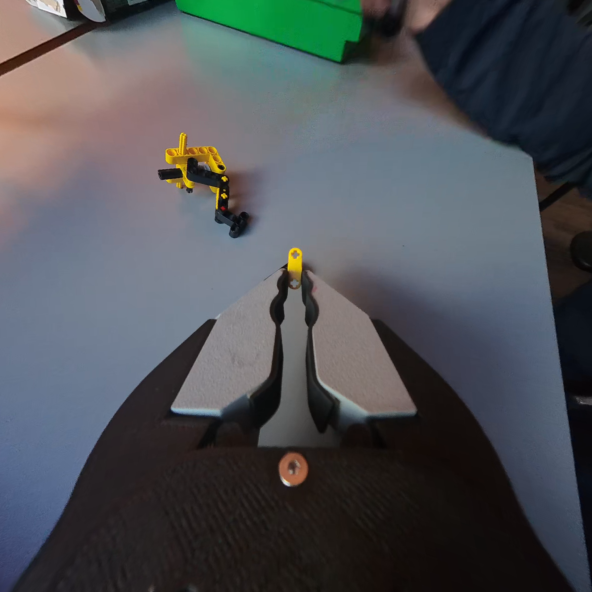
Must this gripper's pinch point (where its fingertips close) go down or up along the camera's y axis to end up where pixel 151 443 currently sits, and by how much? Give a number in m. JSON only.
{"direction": "down", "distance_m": 0.049}

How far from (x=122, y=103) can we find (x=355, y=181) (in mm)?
262

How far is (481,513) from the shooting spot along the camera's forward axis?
45mm

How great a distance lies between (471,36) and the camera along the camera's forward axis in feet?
0.76

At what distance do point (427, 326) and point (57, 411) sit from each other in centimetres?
23.9

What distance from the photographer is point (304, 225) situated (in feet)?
0.71

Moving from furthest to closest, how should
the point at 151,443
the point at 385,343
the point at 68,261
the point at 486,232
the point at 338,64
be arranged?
1. the point at 338,64
2. the point at 486,232
3. the point at 68,261
4. the point at 385,343
5. the point at 151,443

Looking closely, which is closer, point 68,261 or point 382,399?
point 382,399

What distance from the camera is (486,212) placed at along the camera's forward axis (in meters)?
0.24

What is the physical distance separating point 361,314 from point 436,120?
34.4 cm

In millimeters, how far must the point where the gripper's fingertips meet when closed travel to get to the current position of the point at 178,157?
129

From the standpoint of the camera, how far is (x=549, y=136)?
0.872 ft

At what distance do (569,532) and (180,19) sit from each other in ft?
2.18

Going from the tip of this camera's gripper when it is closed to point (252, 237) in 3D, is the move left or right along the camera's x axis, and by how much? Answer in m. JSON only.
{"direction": "left", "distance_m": 0.036}

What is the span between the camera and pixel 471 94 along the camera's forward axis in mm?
268

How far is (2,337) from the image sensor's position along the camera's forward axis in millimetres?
153

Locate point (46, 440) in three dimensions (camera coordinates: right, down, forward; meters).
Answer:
(-0.133, 0.078, 0.133)

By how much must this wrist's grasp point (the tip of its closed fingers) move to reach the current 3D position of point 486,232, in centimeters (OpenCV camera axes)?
(17.9, -4.4, 8.0)

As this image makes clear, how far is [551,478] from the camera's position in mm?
147

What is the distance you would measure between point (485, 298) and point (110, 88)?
43.2cm

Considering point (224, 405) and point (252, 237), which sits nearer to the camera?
point (224, 405)

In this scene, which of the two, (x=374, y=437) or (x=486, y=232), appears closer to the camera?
(x=374, y=437)

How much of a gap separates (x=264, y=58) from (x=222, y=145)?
0.20 m

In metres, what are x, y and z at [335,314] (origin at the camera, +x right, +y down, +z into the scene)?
(0.016, 0.007, 0.098)

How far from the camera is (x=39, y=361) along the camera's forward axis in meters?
0.15

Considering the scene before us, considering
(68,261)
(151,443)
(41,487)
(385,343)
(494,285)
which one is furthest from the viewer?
(494,285)

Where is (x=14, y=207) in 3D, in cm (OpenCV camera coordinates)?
(-22.1, -6.9, 19.5)
